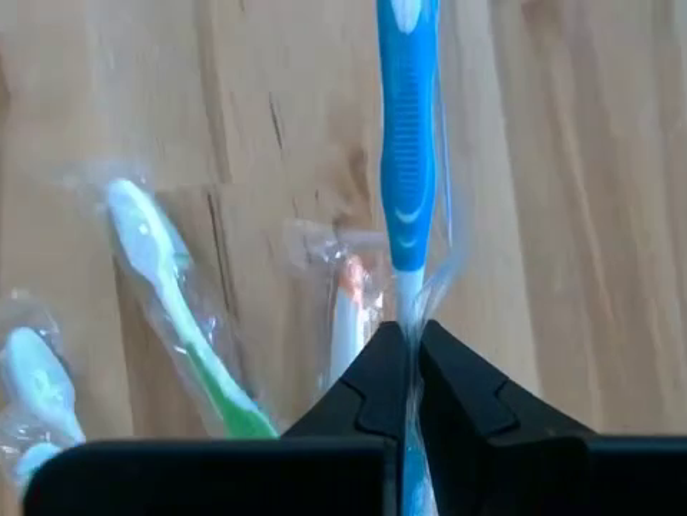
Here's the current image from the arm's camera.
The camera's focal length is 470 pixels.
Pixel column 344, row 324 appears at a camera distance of 14.2 cm.
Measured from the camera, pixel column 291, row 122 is 14.6 cm away.
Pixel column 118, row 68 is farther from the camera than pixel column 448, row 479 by 8.3 cm.
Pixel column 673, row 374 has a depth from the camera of 12.9 cm.
